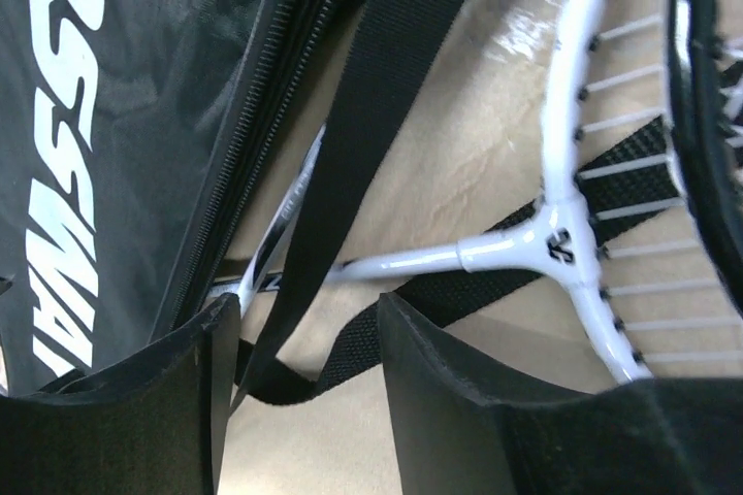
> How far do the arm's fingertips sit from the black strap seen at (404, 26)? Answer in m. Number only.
0.086
